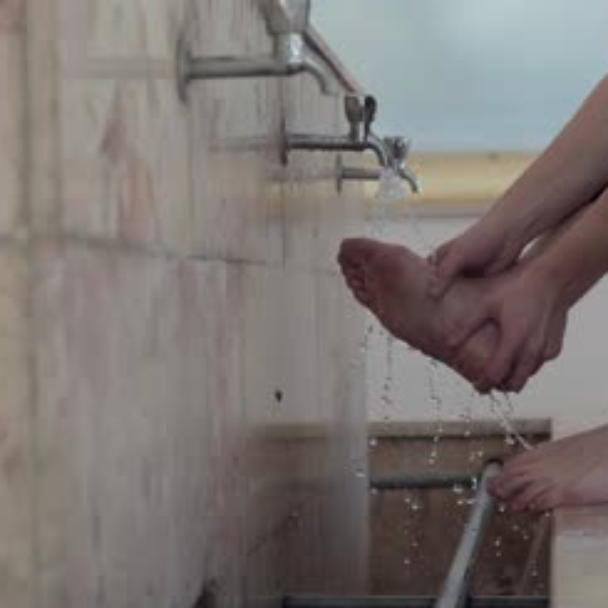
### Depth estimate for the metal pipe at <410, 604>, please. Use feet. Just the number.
5.0

